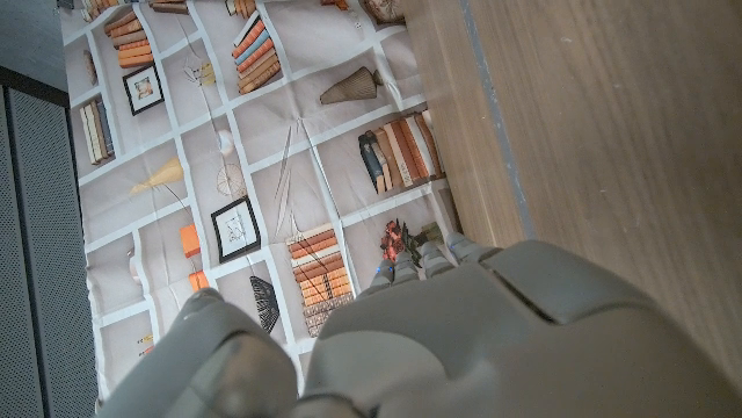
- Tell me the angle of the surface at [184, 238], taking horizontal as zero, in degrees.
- roughly 87°
